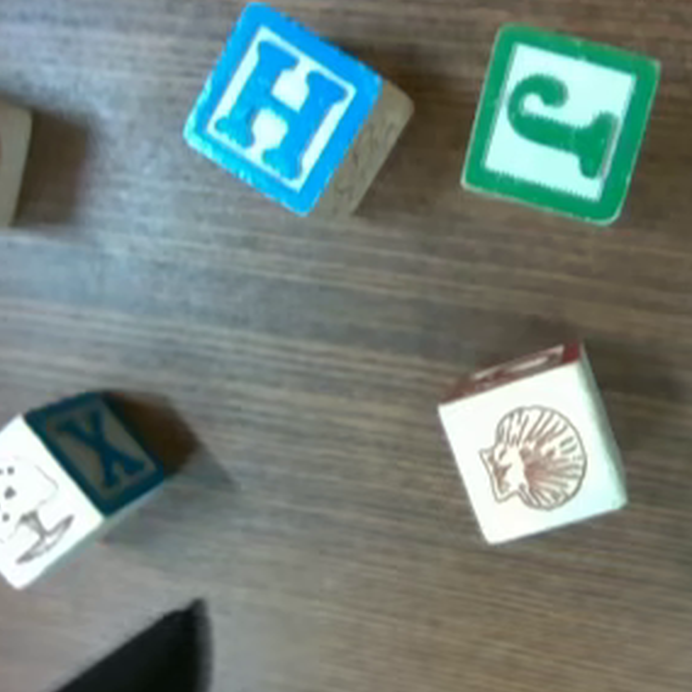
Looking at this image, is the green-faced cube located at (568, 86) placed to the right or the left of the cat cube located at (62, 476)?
right
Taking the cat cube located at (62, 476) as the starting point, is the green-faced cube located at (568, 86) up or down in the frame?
up
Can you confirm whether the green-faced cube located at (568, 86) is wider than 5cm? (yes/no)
no
